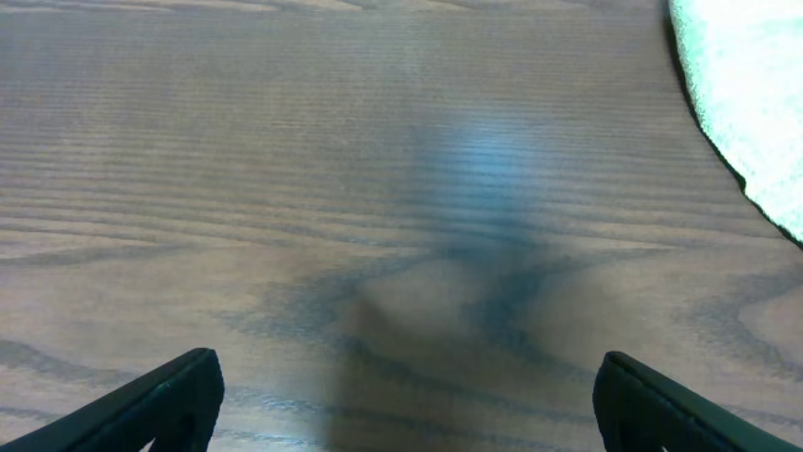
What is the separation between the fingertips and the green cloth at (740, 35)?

Approximately 30.7 cm

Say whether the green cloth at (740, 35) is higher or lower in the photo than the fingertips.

Higher

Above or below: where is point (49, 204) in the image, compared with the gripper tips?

Above

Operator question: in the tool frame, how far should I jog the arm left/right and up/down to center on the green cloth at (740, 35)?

Right 21.2 cm / up 6.9 cm

